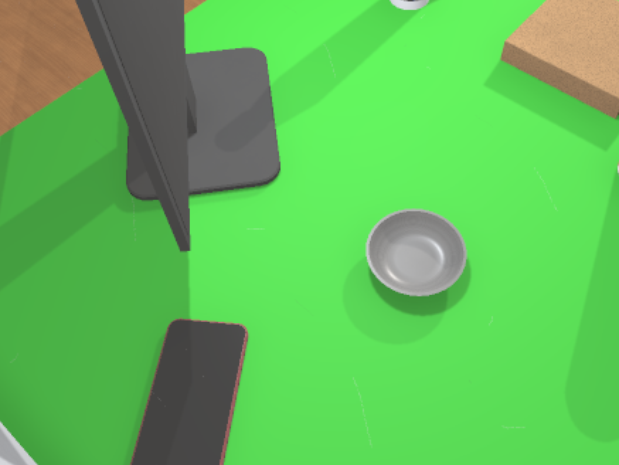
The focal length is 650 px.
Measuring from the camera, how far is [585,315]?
62.4 centimetres

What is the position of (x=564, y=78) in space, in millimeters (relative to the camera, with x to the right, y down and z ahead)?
(310, -187, 764)

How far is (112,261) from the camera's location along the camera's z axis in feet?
2.251

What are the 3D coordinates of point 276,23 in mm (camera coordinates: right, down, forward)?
(-44, -283, 871)

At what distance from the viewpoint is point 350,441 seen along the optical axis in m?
0.576

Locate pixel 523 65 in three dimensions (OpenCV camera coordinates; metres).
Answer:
(0.270, -0.210, 0.795)

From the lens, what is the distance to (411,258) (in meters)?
0.663

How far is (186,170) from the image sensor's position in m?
0.573

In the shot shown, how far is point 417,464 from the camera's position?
1.845 ft

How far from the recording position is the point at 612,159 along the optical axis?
722 mm

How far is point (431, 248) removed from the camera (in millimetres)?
668

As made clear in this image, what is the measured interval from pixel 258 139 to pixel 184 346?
0.254 metres

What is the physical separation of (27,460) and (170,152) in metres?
0.281

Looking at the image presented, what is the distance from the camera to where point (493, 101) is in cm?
77.8
